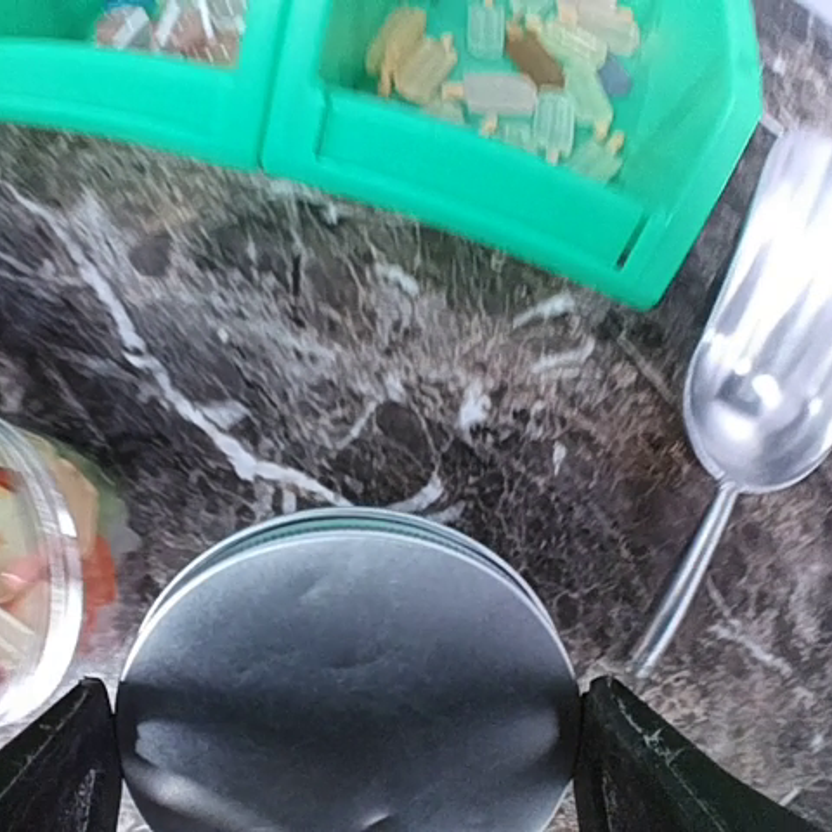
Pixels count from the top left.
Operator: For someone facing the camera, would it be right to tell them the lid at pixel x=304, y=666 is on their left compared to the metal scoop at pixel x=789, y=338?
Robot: no
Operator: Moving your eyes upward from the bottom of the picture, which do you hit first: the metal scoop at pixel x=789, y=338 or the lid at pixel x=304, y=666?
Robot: the lid
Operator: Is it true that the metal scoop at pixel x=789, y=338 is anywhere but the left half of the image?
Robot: yes
